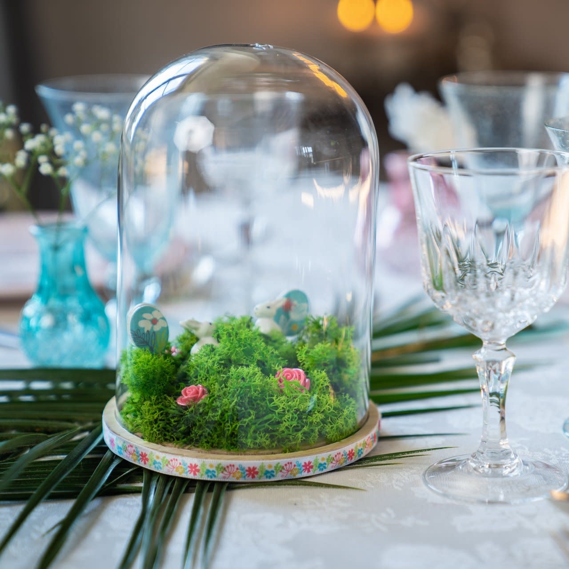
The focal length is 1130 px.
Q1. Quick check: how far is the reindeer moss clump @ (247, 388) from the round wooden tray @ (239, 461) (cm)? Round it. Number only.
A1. 3

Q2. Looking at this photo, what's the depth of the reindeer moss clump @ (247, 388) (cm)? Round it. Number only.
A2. 51

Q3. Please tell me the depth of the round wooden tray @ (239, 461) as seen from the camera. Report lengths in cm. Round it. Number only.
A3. 50

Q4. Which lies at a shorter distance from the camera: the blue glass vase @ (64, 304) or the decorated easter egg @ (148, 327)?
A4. decorated easter egg

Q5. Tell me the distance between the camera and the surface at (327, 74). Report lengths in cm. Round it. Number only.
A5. 57

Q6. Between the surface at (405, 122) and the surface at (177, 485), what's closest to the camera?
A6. surface at (177, 485)

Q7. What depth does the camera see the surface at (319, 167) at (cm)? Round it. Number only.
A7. 57

